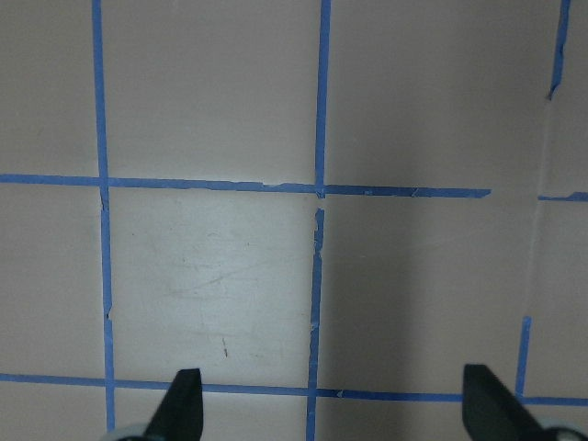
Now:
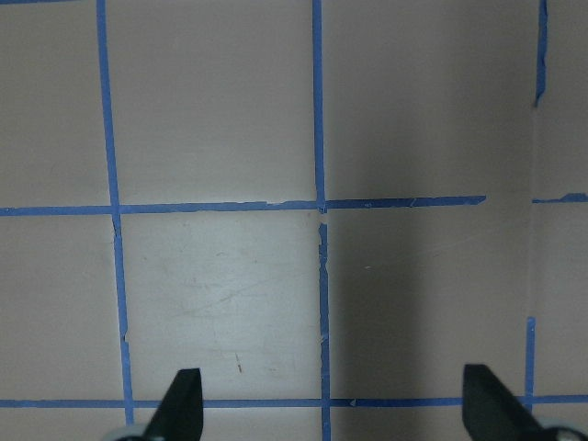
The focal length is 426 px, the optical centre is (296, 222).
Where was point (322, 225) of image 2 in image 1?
[319, 210]
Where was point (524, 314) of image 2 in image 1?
[520, 313]
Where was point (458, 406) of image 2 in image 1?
[447, 403]
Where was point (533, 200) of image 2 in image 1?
[539, 197]
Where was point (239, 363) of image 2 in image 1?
[225, 347]
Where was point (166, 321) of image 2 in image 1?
[152, 300]
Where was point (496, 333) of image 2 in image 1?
[491, 331]
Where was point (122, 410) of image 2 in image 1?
[103, 388]
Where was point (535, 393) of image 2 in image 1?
[525, 394]
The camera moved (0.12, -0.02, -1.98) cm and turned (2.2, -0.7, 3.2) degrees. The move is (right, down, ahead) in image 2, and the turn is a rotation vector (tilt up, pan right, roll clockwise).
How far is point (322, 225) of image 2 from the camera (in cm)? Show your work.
Same point in image 1: (319, 210)
Lens distortion: small
Corrected for the turn = (319, 210) rotated by (-2.2, 0.7, -3.2) degrees = (324, 225)
Shift in x = 324 − 322 = 2 px, too small to triangulate
Depth by eye ≈ 48.8 cm
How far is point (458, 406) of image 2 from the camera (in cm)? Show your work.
Same point in image 1: (447, 403)
Lens distortion: small
Corrected for the turn = (447, 403) rotated by (-2.2, 0.7, -3.2) degrees = (466, 414)
Shift in x = 466 − 458 = 8 px, too small to triangulate
Depth by eye ≈ 50.8 cm
